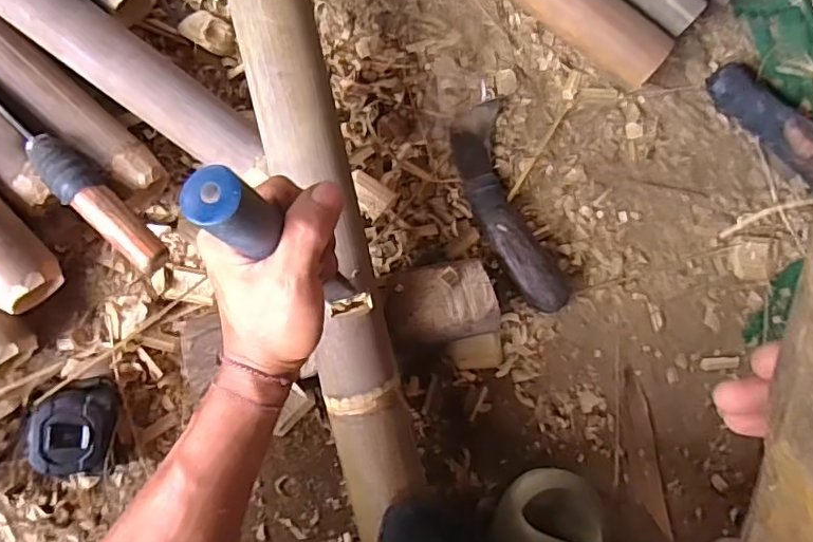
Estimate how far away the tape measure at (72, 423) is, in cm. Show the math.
Edges: (89, 380), (88, 477)
True size ~ 8.2 cm
Size in the image = sqrt((89 - 88)**2 + (477 - 380)**2) = 97 px
Focal length ~ 590 px
Depth = focal length * true size / size in the image = 590 * 8.2 / 97 = 49.9 cm
